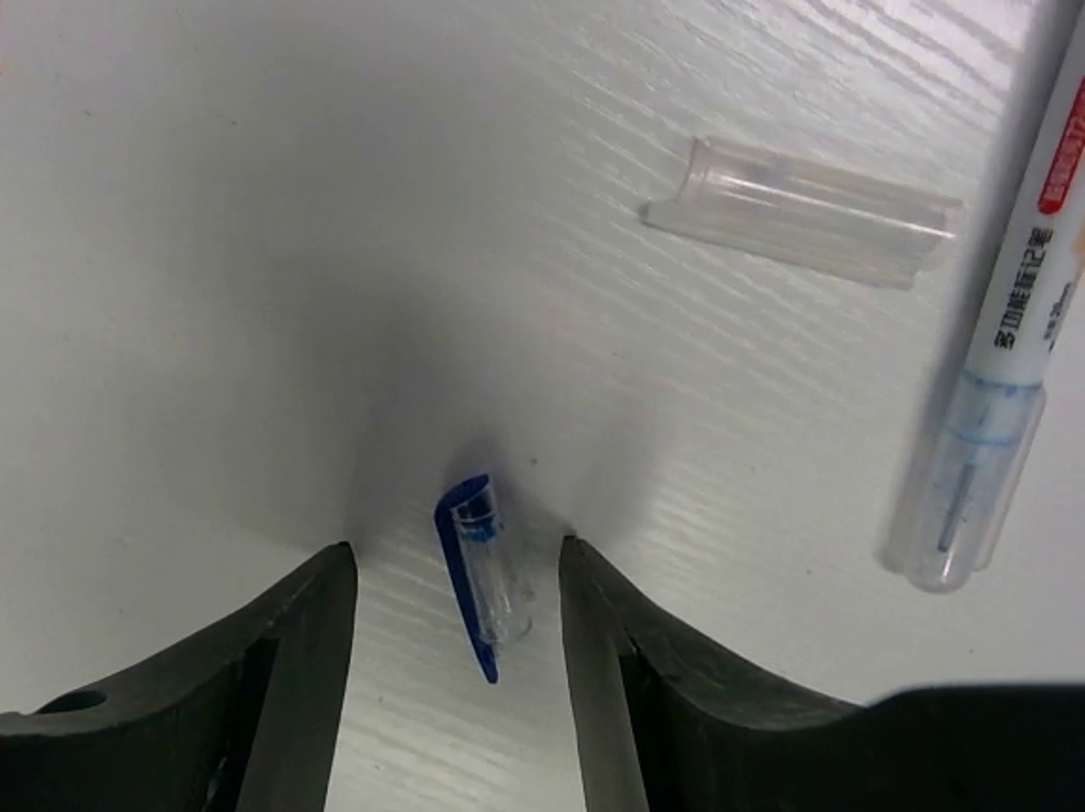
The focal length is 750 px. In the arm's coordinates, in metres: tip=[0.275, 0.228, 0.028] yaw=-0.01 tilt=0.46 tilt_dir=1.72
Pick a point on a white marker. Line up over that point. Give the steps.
White marker: at (998, 396)
Going straight down, the gripper lands at: (457, 552)
Error right in the picture ≈ 0.092 m
Error up in the picture ≈ 0.037 m
Picture right, in the arm's axes = (cos(yaw), sin(yaw)) = (cos(-0.01), sin(-0.01)) = (1.000, -0.010)
Picture up, in the arm's axes = (-sin(yaw), cos(yaw)) = (0.010, 1.000)
Move = error right × picture right + error up × picture up = 0.092 × (1.000, -0.010) + 0.037 × (0.010, 1.000) = (0.092, 0.036) m
Target = tip + move = (0.275, 0.228) + (0.092, 0.036) = (0.367, 0.264) m
Distance to move = √(0.092² + 0.036²) = 0.099 m
Lined up before the move (within 0.02 m)? 0.099 ≥ 0.02, so no
